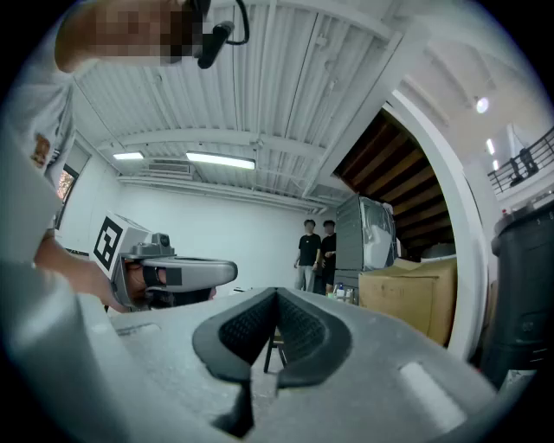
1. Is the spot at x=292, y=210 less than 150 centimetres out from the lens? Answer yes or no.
no
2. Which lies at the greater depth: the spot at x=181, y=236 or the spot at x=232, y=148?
the spot at x=181, y=236
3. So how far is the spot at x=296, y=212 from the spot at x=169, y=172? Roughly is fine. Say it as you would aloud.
three hundred thirty-six centimetres
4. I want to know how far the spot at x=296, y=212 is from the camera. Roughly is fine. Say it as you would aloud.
three hundred fifty centimetres
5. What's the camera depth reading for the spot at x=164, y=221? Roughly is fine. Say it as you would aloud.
two hundred seventy-six centimetres
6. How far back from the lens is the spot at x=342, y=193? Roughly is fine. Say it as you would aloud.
two hundred ninety-nine centimetres
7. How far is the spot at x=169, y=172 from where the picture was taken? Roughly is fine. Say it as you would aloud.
two hundred forty-five centimetres
